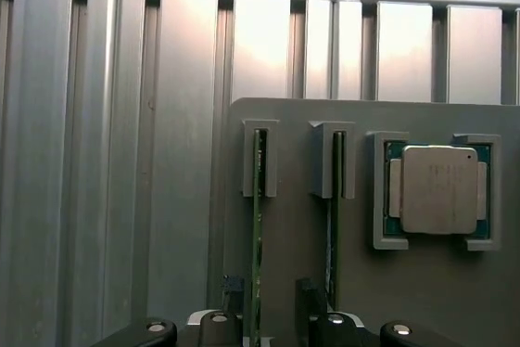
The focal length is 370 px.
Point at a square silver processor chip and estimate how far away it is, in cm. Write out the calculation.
Pixel: (439, 173)
Edges: (438, 234), (440, 146)
Apparent span = sqrt((440 - 438)**2 + (234 - 146)**2) = 88 px
True span ~ 4.3 cm
Depth = focal length * true span / apparent span = 370 * 4.3 / 88 = 18.1 cm
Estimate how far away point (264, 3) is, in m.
0.200
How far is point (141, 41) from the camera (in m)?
0.198
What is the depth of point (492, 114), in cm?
19.4
